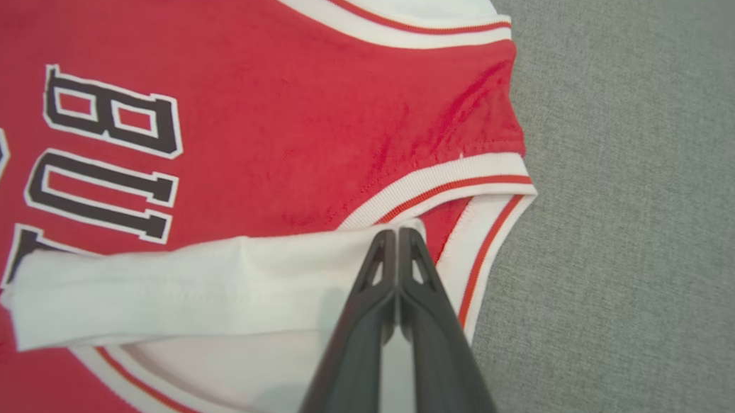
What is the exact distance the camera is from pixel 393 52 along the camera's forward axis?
6.50 inches

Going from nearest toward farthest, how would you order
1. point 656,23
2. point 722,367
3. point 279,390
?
point 279,390
point 722,367
point 656,23

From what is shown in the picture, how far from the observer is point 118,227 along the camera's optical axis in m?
0.142

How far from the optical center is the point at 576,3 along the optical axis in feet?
0.648

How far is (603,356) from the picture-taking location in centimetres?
14.4

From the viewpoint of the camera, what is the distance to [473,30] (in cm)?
16.6

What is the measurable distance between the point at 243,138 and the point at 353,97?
5.1 cm

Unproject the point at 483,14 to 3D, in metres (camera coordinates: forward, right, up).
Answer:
(0.169, 0.057, 0.094)

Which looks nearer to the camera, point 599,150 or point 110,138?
point 110,138

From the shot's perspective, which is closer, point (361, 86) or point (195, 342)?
point (195, 342)

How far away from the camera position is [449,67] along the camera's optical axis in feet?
0.529

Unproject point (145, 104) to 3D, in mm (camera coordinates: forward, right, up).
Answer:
(149, -93, 43)

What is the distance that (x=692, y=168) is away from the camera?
0.562ft

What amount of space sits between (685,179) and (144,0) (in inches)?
10.99

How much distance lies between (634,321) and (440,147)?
11.7 centimetres

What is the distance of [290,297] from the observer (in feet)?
0.419

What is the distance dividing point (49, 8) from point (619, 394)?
30.4 centimetres
